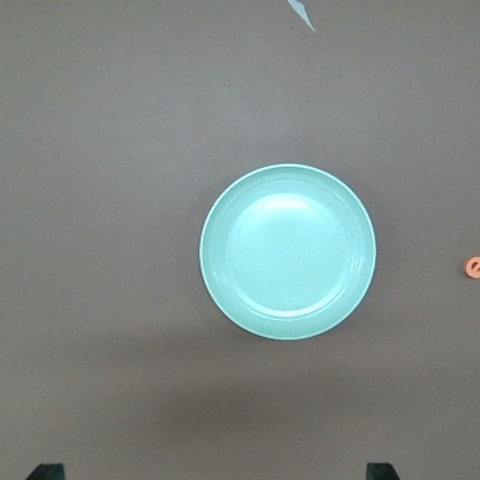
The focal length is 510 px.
| the green plate near (287, 251) width | 19.7 centimetres. |
| lens-to-green plate near (287, 251) distance | 59.0 centimetres. |
